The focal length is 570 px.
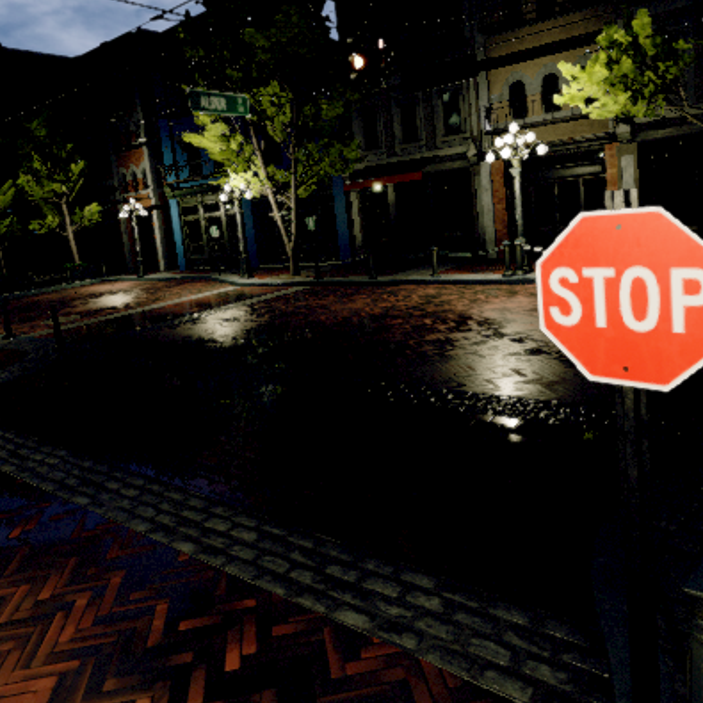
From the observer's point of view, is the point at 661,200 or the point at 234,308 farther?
the point at 661,200

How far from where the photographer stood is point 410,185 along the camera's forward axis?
21.1 metres

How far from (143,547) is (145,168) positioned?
91.8 ft

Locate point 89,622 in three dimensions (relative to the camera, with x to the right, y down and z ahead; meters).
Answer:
(-1.56, 1.57, 3.52)

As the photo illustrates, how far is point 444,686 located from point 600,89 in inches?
489

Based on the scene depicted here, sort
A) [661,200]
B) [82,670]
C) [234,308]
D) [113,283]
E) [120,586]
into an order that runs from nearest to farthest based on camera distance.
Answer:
[82,670] < [120,586] < [234,308] < [661,200] < [113,283]

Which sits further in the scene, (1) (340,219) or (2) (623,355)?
(1) (340,219)

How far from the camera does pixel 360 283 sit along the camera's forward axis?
16326 mm

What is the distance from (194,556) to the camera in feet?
13.3

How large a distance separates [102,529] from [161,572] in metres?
0.89

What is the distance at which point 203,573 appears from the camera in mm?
3881

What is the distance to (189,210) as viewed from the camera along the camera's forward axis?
26585 mm

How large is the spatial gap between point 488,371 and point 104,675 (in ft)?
18.0

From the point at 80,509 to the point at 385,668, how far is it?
10.0ft

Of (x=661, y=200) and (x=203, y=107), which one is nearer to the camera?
(x=203, y=107)

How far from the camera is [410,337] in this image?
9662mm

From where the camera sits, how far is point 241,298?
16398 mm

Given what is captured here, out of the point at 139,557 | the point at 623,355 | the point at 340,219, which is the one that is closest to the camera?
the point at 623,355

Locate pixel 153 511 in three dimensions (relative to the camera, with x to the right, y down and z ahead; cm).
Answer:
(-160, 126, 471)

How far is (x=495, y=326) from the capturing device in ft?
32.1

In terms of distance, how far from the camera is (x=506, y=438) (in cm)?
545

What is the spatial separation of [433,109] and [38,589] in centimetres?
1837

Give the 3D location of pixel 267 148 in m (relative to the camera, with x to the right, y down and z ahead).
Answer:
(-3.55, -8.67, 23.02)
